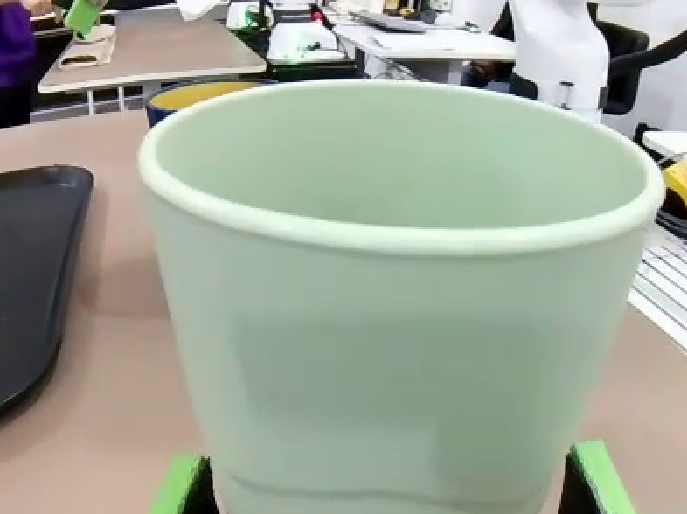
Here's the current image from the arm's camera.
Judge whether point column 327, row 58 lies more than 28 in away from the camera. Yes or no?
Yes.
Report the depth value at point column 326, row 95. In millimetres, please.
123 mm.
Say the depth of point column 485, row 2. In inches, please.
158.6 in.
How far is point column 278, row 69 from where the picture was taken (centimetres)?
165.0 cm.
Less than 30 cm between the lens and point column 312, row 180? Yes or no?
Yes.
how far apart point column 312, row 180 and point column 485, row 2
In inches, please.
172.2 in.
